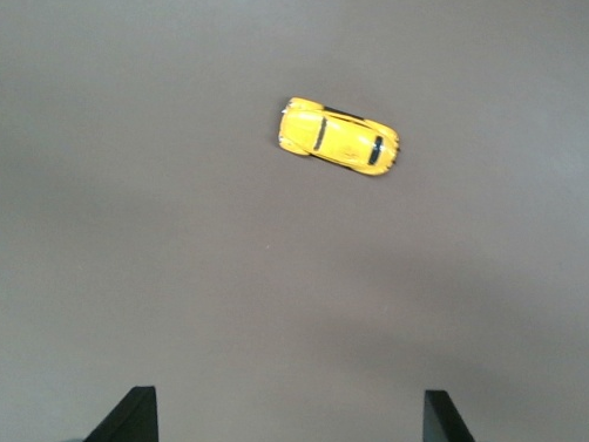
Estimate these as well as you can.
[request] Quick one: depth of point <535, 117>? (in millimeters) Number only.
[reply] 400
[request] In this picture, how far from the camera is point <298, 123>? (in millimeters) Number only.
[reply] 393
[request] How far is point <330, 358> from where the picture was taken? (in millimeters) Number only.
[reply] 470
[request] Could you estimate how far point <171, 34> is from the camera? (in millimeters) Number only.
[reply] 417
